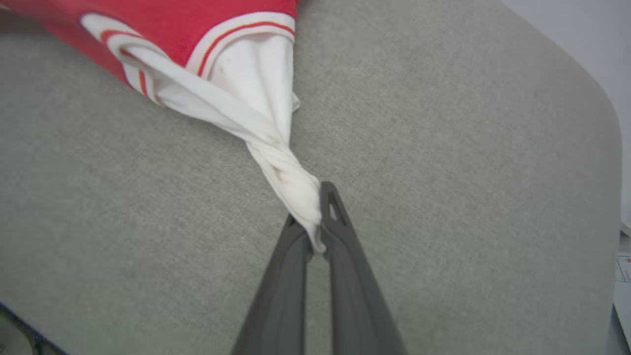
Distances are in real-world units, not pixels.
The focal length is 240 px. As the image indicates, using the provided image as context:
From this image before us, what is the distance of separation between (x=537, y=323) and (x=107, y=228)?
0.978ft

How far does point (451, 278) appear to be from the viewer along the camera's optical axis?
16.1cm

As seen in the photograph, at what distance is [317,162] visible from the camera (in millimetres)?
158

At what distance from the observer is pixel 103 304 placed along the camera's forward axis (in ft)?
0.415

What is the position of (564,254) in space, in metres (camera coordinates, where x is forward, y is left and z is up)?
(0.189, -0.209, -0.066)

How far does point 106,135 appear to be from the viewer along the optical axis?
0.454 feet

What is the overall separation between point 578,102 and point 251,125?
36.0cm

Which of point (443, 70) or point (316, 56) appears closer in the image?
point (316, 56)

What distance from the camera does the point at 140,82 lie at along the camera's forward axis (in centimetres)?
12.7

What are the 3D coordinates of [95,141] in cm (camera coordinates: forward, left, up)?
(13.7, 12.9, 2.0)

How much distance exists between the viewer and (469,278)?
16.3 centimetres

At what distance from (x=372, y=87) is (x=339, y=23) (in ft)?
0.196

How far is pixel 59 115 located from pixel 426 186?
24.0cm

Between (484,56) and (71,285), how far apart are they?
0.361m

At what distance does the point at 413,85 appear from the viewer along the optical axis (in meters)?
0.190

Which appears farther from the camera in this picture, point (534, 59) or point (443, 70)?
point (534, 59)

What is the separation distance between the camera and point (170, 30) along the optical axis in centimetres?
13.8

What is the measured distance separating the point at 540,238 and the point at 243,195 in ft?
0.761

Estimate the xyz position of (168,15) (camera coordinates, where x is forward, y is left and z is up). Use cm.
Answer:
(14.1, 8.8, 9.7)

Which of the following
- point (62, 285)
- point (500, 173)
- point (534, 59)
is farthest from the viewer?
point (534, 59)

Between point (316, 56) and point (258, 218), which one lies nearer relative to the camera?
point (258, 218)

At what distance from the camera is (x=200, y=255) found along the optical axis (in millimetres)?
136

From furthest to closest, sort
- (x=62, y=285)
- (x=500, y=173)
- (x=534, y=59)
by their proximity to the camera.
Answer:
(x=534, y=59) > (x=500, y=173) > (x=62, y=285)
